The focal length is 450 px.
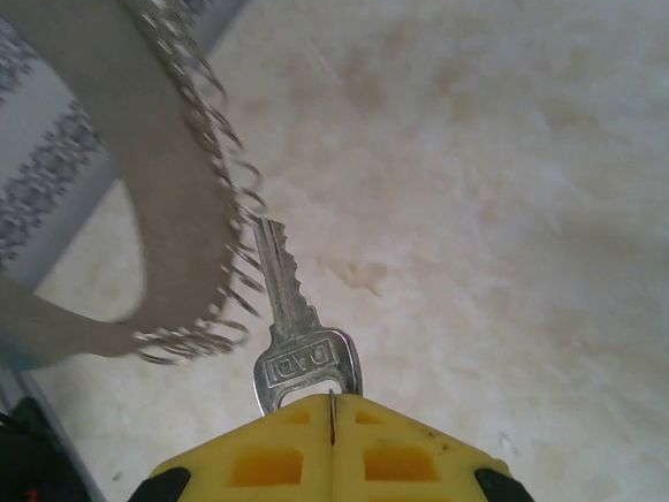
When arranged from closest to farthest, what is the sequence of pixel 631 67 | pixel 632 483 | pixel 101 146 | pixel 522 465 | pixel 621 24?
pixel 632 483
pixel 522 465
pixel 631 67
pixel 621 24
pixel 101 146

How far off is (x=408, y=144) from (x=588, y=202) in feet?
0.55

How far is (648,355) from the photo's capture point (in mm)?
247

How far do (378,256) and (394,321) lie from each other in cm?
6.1

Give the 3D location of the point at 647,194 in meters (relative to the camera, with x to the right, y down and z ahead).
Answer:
(0.201, -0.037, 0.288)

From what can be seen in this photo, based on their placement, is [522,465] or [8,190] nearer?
[522,465]

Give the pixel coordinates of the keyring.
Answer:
(182, 196)

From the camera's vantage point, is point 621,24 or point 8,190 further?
point 8,190

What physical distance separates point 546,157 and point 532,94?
0.07m

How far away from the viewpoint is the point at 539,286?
11.65 inches

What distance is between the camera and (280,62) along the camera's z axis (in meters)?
0.62

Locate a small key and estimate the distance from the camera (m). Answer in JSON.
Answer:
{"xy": [291, 335], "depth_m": 0.107}

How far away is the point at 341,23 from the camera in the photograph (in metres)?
0.59

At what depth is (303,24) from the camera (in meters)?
0.64

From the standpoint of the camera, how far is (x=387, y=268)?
36.4 centimetres

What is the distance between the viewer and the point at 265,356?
0.354 feet

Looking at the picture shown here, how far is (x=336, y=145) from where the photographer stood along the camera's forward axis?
0.47 m

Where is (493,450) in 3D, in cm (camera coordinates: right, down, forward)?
(9.3, 11.6, 26.4)

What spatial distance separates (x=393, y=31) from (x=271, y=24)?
261mm
